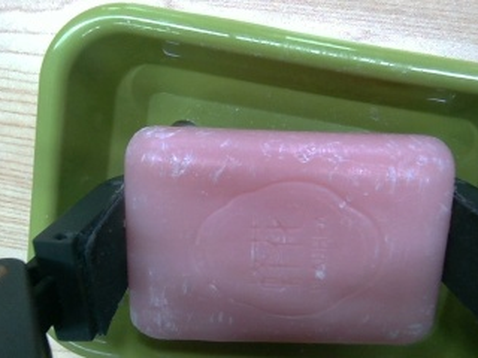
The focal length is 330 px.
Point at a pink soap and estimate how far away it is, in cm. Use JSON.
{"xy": [289, 221], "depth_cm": 7.0}
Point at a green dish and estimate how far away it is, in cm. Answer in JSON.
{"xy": [148, 66], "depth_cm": 9.2}
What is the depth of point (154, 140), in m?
0.067
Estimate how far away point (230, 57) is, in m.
0.077
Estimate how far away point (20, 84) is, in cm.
11.1
